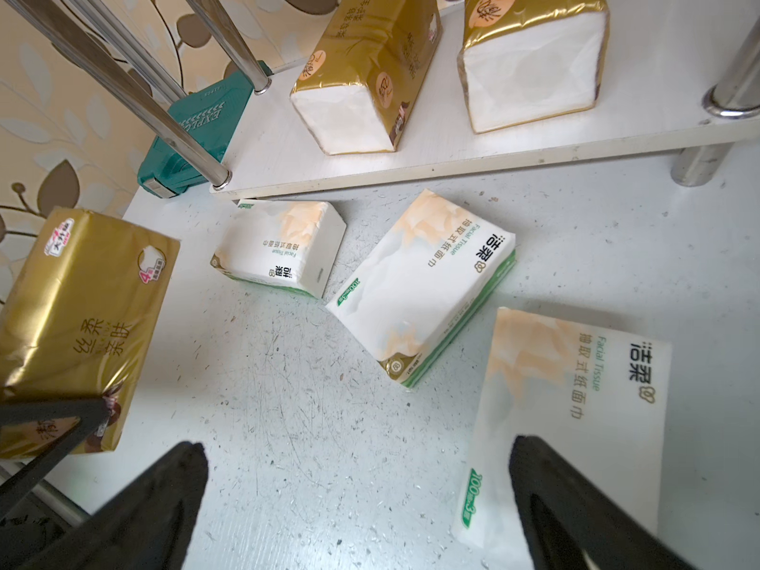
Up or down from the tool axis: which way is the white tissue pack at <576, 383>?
down

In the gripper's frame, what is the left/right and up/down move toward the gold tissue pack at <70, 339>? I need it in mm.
left 189 and down 40

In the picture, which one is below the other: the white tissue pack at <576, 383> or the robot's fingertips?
the robot's fingertips

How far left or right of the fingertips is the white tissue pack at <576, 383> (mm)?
right 129

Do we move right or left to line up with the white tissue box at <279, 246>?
left

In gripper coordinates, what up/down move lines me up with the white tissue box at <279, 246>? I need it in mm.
down 32

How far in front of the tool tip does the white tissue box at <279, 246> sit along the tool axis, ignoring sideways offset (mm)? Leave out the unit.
248

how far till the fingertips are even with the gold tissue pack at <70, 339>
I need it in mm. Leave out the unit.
109

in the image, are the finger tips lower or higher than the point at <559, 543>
higher

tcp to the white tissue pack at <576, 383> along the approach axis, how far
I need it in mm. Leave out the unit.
78

